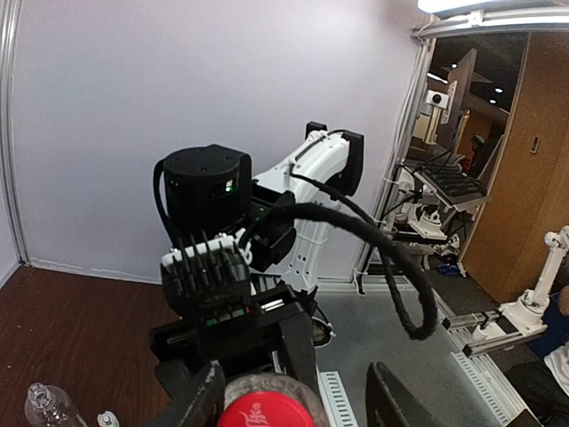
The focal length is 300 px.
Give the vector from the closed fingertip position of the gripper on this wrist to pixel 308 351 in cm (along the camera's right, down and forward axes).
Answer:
(0.8, 2.0, 6.4)

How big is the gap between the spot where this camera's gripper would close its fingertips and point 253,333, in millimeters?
77

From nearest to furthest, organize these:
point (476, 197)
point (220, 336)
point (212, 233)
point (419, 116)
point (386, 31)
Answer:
1. point (220, 336)
2. point (212, 233)
3. point (386, 31)
4. point (419, 116)
5. point (476, 197)

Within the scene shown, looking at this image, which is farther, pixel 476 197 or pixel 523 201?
pixel 523 201

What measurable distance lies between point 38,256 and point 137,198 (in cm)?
40.9

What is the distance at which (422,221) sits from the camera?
1.335 m

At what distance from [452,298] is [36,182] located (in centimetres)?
267.6

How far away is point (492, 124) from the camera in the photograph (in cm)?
349.4

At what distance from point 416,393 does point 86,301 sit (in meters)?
0.771

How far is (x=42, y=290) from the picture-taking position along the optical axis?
551 mm

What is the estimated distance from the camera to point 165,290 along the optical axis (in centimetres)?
10.6

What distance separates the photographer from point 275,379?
11.0 centimetres

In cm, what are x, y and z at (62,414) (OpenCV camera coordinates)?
(-27.7, 23.1, 23.5)

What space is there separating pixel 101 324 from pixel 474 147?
3.621 m

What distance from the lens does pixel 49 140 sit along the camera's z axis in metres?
0.555

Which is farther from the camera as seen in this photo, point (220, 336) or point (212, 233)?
point (212, 233)

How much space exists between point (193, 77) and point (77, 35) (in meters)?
0.316

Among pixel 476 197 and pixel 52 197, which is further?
pixel 476 197

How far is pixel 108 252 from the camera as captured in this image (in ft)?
2.323

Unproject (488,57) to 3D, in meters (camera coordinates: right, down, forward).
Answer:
(2.822, -2.364, 3.230)

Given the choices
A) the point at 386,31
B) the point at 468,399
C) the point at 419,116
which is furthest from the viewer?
the point at 419,116

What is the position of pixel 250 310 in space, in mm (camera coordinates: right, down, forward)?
(-25, 53, 173)

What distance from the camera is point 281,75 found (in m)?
0.607

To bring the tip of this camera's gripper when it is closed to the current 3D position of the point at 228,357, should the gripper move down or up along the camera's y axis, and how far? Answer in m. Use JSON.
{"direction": "down", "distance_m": 0.027}

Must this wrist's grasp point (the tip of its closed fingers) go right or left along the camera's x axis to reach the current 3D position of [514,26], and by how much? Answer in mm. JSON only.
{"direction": "right", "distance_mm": 361}

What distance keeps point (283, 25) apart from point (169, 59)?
25.8 centimetres

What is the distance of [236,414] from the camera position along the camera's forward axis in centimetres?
7.0
